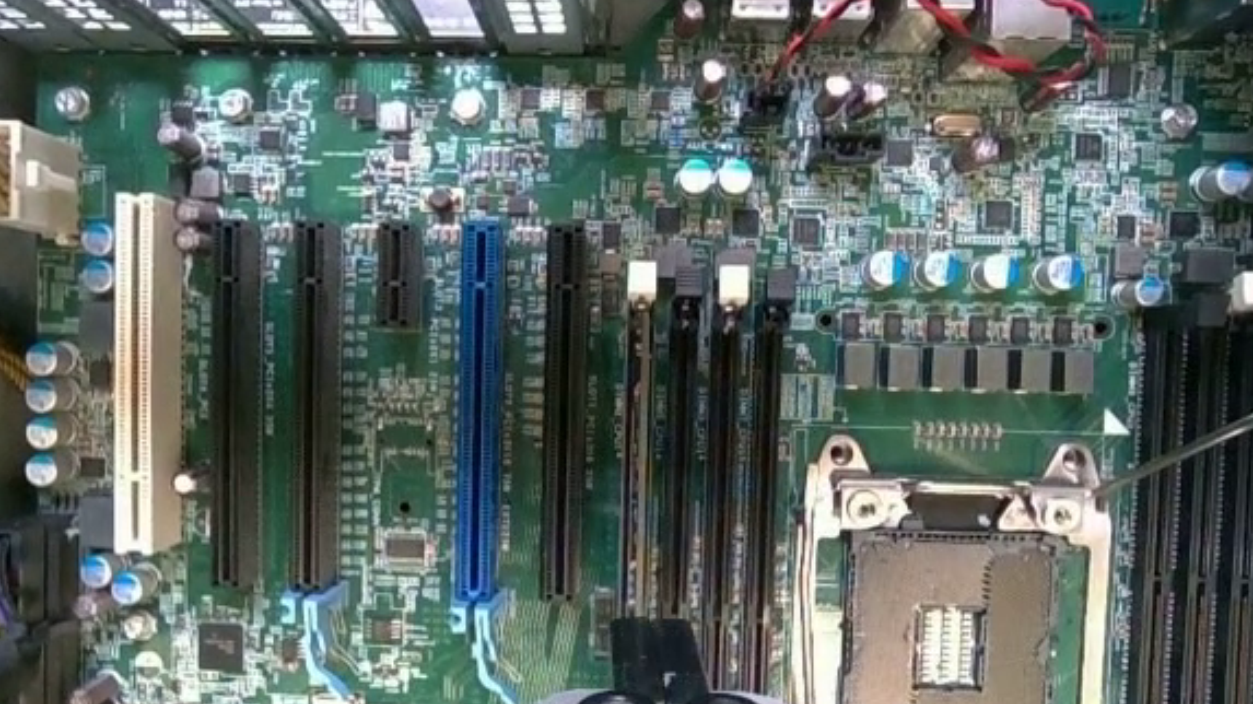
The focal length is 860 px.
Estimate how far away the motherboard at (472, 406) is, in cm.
21.3
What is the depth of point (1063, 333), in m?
0.21
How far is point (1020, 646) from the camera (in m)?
0.21
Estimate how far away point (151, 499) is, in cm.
20.4
